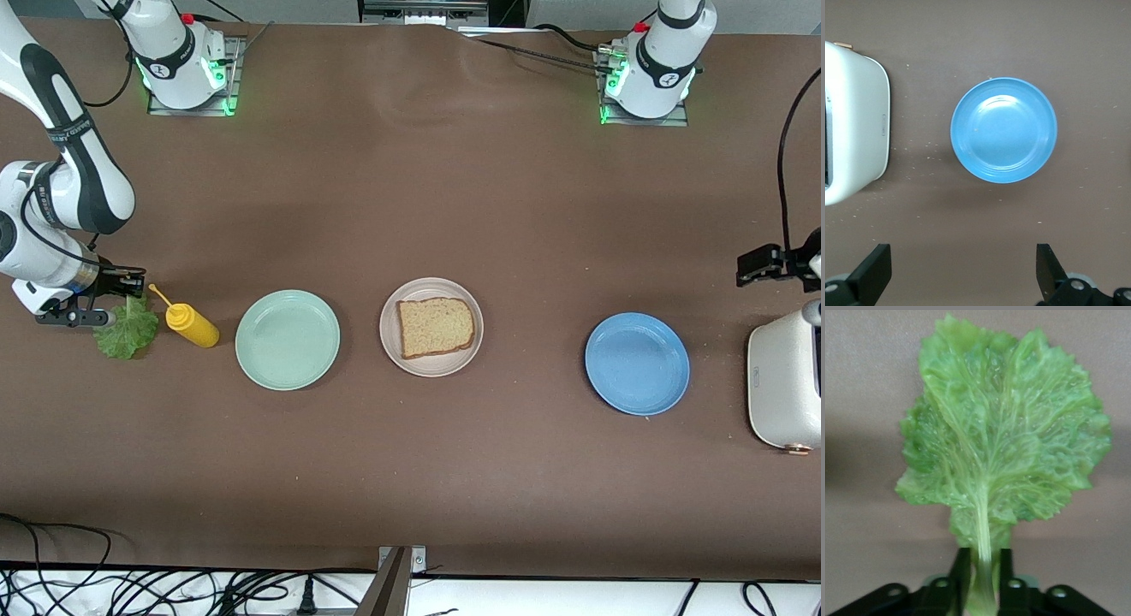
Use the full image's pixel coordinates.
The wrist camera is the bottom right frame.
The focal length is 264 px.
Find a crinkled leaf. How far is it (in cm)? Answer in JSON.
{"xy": [999, 441], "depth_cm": 13.7}
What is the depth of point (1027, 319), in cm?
14.2
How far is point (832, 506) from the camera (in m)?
0.170
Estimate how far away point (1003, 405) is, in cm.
13.5
